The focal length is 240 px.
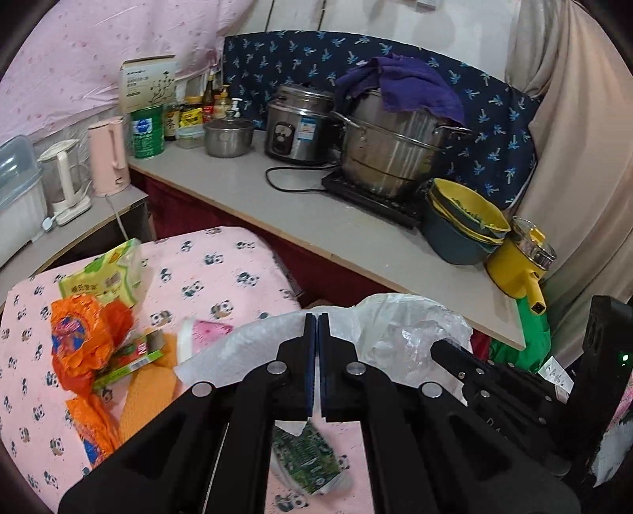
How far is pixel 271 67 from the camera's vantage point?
32.29 inches

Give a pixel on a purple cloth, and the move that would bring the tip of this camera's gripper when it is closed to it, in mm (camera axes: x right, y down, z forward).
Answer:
(408, 85), offset (187, -387, 255)

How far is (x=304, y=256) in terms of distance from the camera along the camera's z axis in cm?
53.7

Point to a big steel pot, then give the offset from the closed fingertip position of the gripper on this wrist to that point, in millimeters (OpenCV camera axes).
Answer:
(392, 154), offset (177, -274, 388)

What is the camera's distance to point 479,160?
0.658 meters

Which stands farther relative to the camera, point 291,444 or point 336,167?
point 336,167

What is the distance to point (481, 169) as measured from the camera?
65.6cm

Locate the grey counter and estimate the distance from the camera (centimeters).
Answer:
(285, 206), 55.7 centimeters

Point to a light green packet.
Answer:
(107, 277)

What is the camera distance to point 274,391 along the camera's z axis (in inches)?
2.81

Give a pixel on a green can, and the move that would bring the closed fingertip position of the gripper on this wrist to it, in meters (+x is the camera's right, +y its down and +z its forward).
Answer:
(146,133), offset (-0.582, -0.457, 0.470)

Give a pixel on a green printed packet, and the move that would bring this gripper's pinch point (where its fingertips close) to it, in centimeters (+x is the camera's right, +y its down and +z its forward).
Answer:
[305,463], offset (-1.3, 19.3, 6.6)

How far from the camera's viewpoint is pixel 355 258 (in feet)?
1.523

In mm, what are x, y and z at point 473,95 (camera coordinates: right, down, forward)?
(549, -567, 582)

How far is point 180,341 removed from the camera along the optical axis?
25.1 cm

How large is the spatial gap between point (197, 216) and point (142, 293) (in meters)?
0.362

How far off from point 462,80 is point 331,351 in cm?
94.7

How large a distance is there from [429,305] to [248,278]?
33.1cm

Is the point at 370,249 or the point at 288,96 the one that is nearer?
the point at 370,249

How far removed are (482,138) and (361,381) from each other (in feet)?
3.010

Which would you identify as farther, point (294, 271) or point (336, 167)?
point (336, 167)

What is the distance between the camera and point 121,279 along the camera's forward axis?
280 mm

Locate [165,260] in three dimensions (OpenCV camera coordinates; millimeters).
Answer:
(-286, 8, 394)
